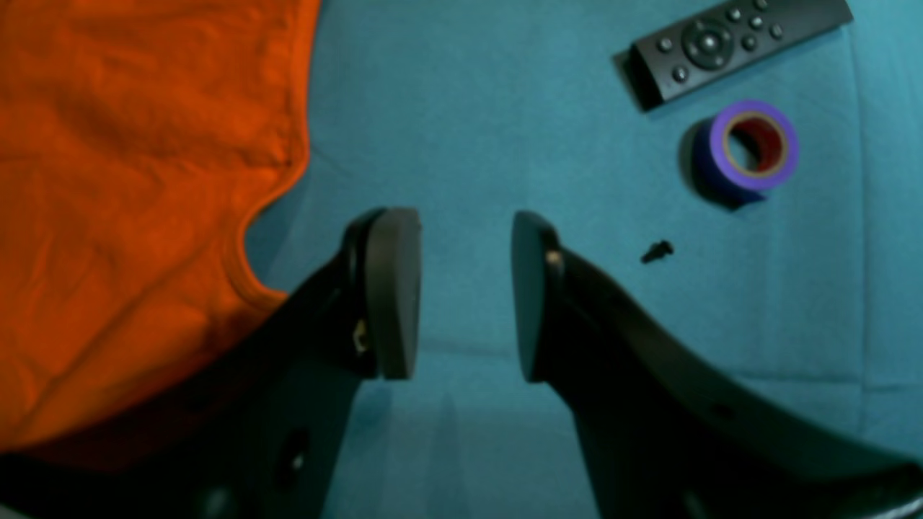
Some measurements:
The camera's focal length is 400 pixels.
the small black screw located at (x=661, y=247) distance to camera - 22.0 cm
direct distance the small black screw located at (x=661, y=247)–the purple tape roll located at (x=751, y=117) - 8.7 cm
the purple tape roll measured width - 5.6 cm
